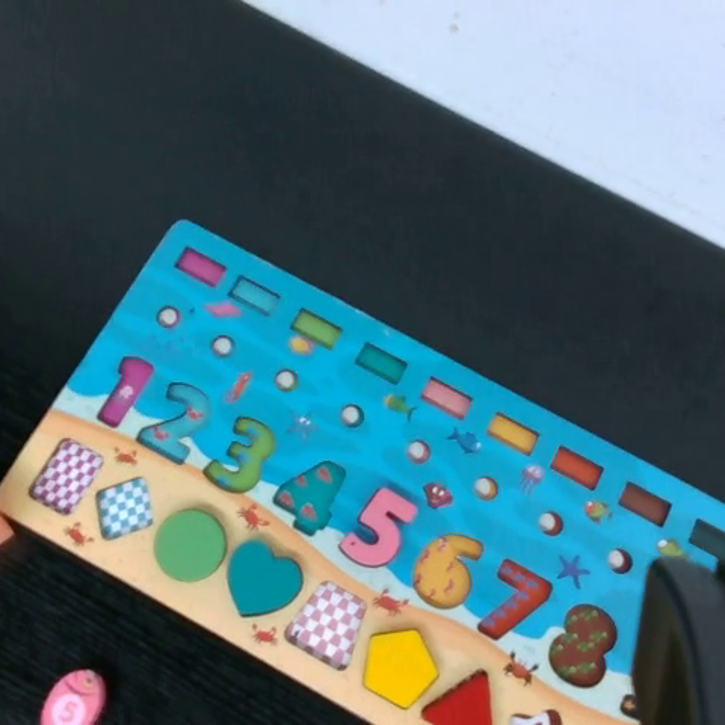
Is the right half of the image free of the cut-out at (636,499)?
1) yes 2) no
=> 2
From the camera's viewpoint, should the cut-out be moved left or right to close the sideways gap to the teal heart?
1) left 2) right
=> 1
